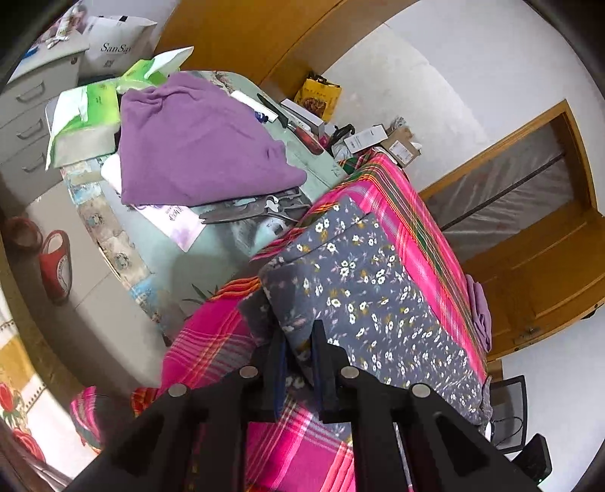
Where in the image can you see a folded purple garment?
(197, 151)

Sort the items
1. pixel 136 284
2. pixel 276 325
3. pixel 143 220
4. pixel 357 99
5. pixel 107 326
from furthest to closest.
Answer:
pixel 357 99 → pixel 107 326 → pixel 143 220 → pixel 136 284 → pixel 276 325

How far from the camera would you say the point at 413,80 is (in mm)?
868

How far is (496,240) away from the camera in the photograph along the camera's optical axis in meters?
1.422

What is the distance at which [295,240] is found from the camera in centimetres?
15.6

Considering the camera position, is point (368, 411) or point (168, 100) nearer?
point (368, 411)

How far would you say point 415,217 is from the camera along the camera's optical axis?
0.457 meters

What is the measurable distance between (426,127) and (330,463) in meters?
1.473

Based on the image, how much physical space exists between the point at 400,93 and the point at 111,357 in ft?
5.745

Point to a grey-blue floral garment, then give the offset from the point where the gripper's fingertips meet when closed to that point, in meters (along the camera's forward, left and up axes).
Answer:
[362,287], offset (0.047, -0.050, 0.017)

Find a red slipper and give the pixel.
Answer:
(56, 260)

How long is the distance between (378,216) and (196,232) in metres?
0.241

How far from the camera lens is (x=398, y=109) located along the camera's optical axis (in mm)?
1021

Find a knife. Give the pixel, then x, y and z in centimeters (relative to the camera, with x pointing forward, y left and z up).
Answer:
[287,121], at (52.3, 3.4, 37.6)

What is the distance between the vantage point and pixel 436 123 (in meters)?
0.972

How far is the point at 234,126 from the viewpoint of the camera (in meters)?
0.306

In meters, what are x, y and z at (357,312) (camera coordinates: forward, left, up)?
(0.168, -0.042, -0.035)

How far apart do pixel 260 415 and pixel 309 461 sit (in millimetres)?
82

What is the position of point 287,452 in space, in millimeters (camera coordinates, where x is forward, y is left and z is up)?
(101, 7, -107)

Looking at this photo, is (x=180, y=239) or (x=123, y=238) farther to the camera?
(x=180, y=239)

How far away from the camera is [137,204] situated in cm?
19.7

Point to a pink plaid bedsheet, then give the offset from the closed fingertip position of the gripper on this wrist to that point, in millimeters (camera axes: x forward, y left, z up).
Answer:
[397, 197], offset (292, -195, 171)
